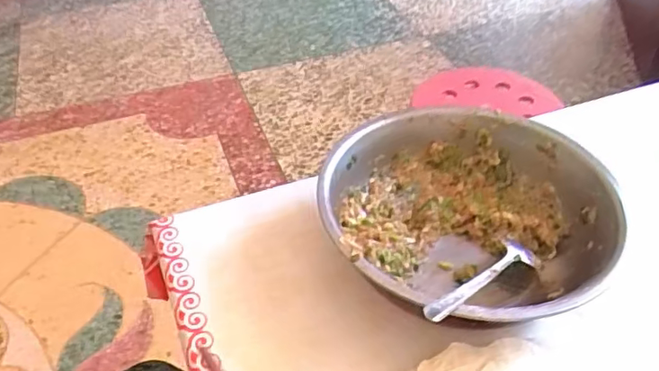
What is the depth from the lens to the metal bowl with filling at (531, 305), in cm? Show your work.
Edges: (318, 178), (624, 248)
Physical size across the line of sight ~ 27.5 cm
Size in the image = sqrt((624 - 318)**2 + (248 - 178)**2) = 314 px
Focal length ~ 570 px
Depth = focal length * physical size / size in the image = 570 * 27.5 / 314 = 49.9 cm
